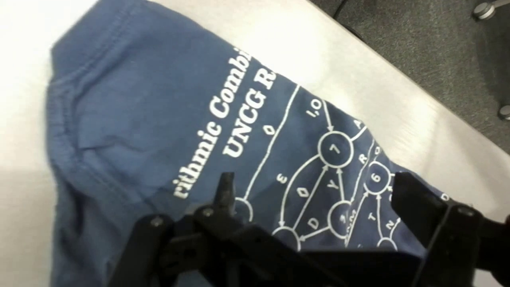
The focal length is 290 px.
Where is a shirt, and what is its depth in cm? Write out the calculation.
Position in the image: (147, 103)
Endpoints: (46, 148), (359, 119)
Apparent span = √((359 - 46)² + (148 - 119)²) = 314 px
Physical span ≈ 20.7 cm
Distance from the camera = focal length · physical span / apparent span = 290 · 20.7 / 314 = 19.1 cm
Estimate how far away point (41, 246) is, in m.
0.192
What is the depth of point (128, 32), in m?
0.176
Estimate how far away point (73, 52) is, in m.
0.167
